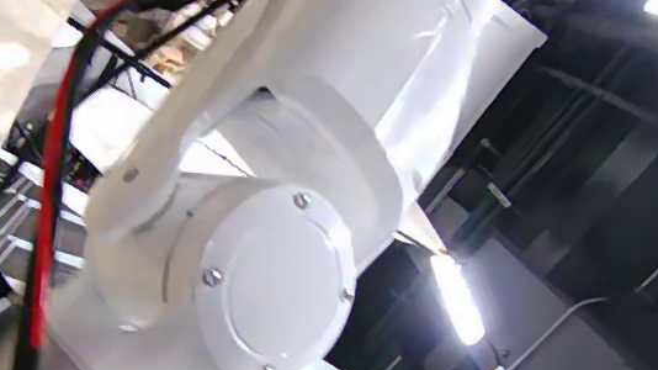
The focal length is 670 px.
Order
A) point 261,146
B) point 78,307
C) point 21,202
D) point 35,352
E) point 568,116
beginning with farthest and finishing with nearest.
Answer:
point 568,116 → point 21,202 → point 261,146 → point 78,307 → point 35,352

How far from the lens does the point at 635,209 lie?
400.8 cm

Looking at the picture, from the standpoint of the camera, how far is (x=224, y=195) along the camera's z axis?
235 millimetres

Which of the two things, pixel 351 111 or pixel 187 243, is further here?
pixel 351 111

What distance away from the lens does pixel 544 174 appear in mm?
4809

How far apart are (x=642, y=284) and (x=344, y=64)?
3.851 meters

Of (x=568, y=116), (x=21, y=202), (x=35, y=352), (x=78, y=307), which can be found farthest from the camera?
(x=568, y=116)

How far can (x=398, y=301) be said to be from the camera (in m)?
5.059

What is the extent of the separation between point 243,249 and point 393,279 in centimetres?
501.8

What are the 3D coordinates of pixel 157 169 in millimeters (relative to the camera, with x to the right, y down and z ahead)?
(-63, -6, 240)

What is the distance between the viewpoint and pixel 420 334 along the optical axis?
15.245 feet

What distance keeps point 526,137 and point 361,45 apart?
5.052m

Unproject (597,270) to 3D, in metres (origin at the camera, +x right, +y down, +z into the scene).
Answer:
(1.479, 0.491, 3.985)

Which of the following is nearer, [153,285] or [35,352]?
[35,352]

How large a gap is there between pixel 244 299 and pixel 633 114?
455.9cm

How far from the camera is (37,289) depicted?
0.194 meters

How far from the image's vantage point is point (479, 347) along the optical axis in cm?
400.6

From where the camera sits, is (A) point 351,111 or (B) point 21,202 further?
(B) point 21,202

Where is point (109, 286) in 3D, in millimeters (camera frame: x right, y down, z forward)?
(-79, 36, 230)

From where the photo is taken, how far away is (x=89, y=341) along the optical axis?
0.704 feet

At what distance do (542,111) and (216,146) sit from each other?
511.2 cm

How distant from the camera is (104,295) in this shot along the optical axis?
22.9 cm

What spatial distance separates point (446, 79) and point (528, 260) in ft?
14.057
